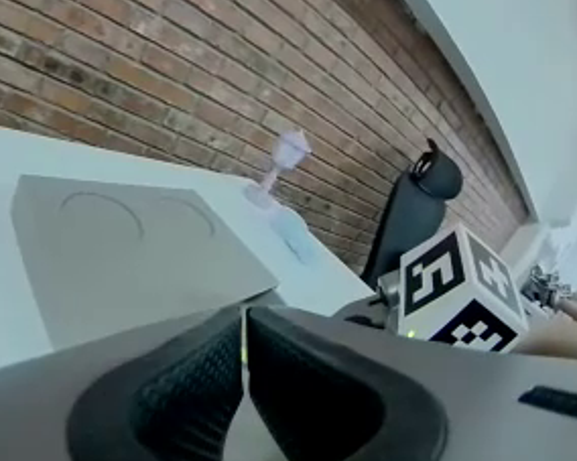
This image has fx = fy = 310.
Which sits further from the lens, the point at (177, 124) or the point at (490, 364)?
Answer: point at (177, 124)
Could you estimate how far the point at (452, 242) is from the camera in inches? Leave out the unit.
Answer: 8.1
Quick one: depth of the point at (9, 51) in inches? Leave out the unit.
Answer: 15.6
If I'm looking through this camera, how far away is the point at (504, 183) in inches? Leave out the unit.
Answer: 74.3
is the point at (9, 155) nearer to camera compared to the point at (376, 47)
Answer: yes
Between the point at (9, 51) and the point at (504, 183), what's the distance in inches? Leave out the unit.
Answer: 99.1
